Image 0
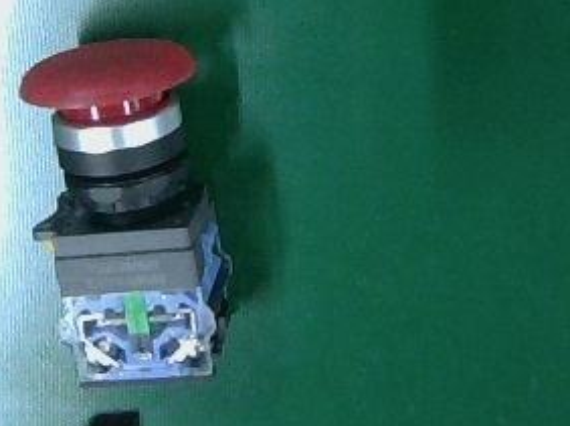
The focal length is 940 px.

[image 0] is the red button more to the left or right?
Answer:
left
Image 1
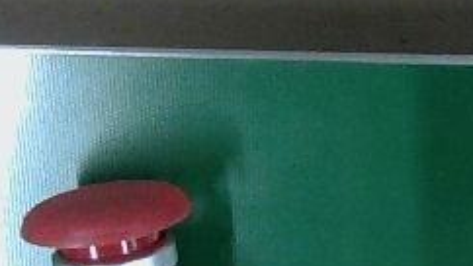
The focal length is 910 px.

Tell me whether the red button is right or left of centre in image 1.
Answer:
left
